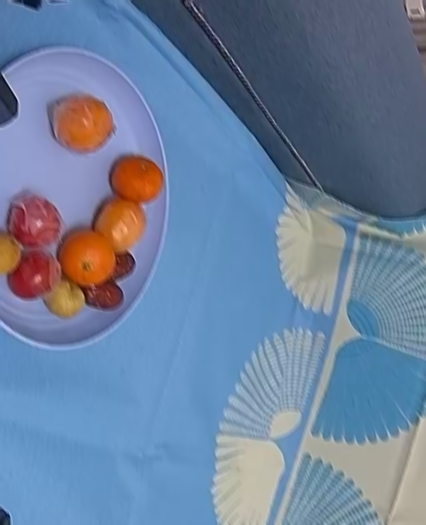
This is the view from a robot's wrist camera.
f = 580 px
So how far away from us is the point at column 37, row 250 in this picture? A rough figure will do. About 37 cm.
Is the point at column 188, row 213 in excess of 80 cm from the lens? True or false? False.
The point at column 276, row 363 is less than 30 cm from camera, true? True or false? False.
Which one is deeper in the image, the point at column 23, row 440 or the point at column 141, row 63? the point at column 141, row 63
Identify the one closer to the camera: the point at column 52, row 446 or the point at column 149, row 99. It's the point at column 52, row 446.
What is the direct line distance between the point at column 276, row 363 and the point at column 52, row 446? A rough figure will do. Around 35 cm.
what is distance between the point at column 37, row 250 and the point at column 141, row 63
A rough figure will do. Around 18 cm.
